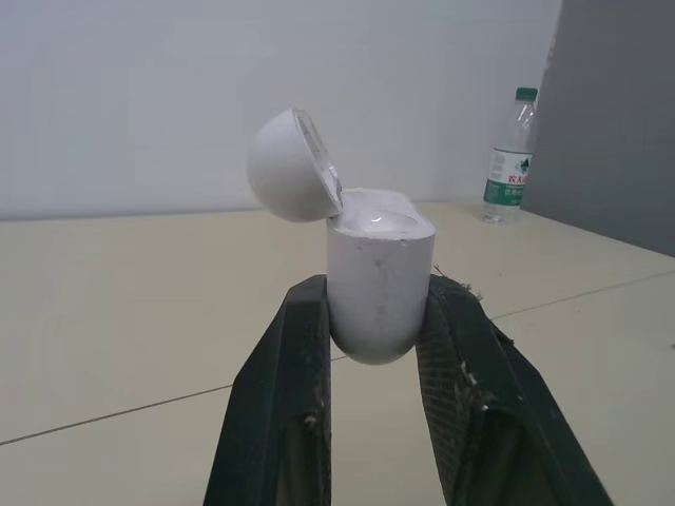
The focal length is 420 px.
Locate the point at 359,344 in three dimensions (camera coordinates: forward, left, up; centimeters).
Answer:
(8.1, -0.4, -1.8)

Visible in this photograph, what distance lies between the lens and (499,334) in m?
0.071

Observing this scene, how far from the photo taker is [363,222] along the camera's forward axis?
0.077 m

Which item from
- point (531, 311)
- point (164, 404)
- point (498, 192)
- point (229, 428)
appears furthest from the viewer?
point (498, 192)

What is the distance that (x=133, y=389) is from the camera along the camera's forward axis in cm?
25.8

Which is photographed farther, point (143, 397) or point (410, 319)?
point (143, 397)

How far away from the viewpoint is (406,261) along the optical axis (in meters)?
0.075

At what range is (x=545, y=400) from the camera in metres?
0.061

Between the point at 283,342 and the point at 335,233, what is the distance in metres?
0.022

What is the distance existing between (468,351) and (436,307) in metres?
0.013

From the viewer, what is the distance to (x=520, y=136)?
67.1 centimetres

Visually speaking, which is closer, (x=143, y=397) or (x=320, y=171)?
(x=320, y=171)

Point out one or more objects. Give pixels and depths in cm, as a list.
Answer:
- earbud case (380,276): 7.5 cm

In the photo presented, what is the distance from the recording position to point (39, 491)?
19.0cm

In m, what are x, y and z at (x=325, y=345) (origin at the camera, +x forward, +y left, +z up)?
(0.069, 0.002, -0.015)

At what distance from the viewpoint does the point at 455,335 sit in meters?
0.068

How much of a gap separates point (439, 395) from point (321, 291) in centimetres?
2.9

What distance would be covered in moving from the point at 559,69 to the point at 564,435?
0.959 m
